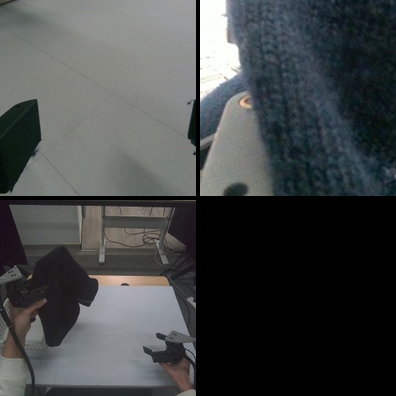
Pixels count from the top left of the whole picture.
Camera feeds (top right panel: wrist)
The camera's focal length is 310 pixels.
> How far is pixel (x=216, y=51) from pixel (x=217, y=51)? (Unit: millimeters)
Roughly 11 mm.
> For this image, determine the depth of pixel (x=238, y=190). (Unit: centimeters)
6.1 cm from the camera.
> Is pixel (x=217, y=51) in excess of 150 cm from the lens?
Yes
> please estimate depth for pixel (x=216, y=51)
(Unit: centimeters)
Its depth is about 224.3 cm.
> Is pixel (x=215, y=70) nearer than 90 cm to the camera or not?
No
